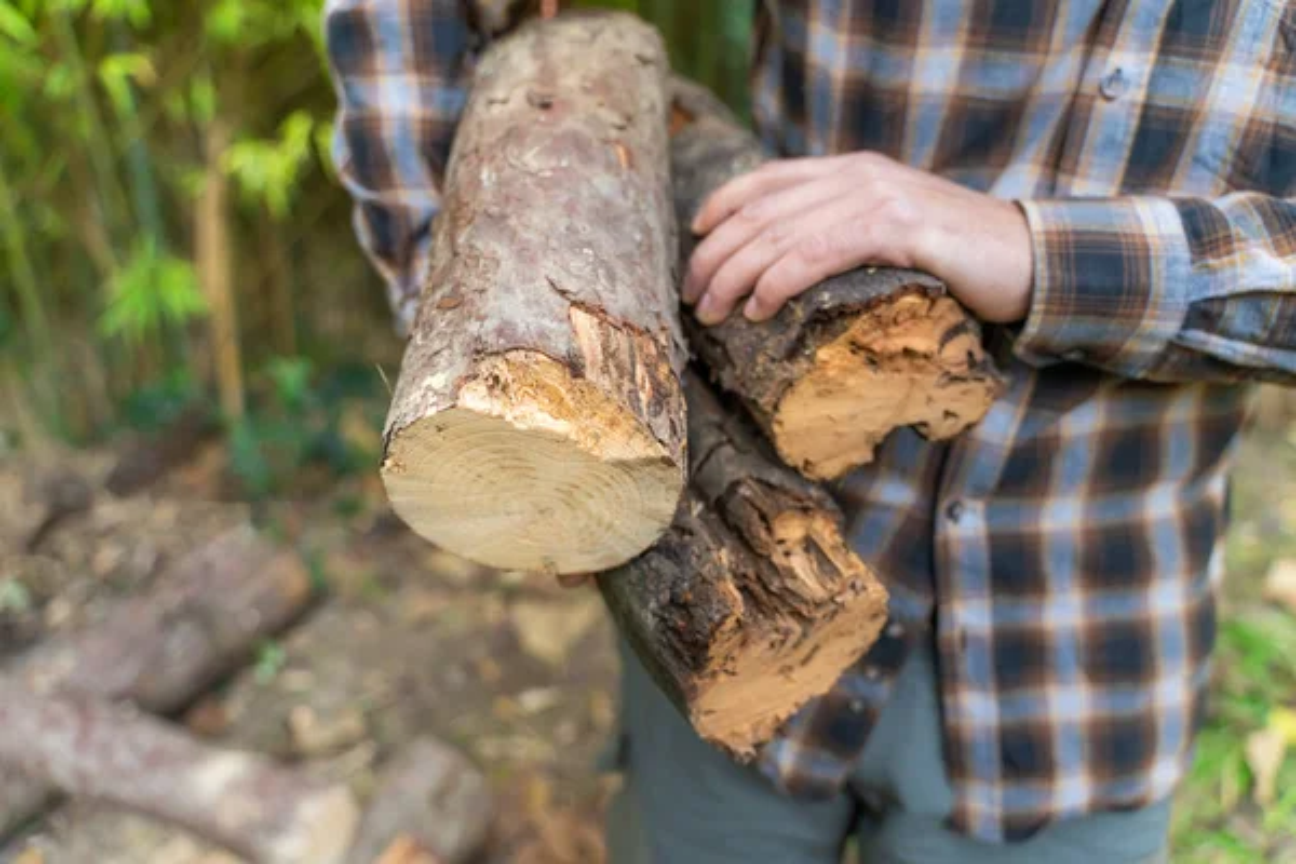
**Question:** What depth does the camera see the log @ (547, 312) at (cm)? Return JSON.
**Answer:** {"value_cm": 69}

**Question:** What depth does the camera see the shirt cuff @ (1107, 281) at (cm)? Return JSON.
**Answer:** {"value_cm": 79}

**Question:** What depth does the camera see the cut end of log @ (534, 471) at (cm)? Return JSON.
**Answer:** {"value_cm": 69}

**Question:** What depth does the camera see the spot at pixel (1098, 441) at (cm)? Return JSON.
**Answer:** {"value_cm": 88}

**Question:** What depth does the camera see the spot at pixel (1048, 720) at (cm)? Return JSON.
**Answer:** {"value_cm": 93}

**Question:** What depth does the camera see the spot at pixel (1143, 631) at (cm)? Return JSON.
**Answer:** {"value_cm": 93}

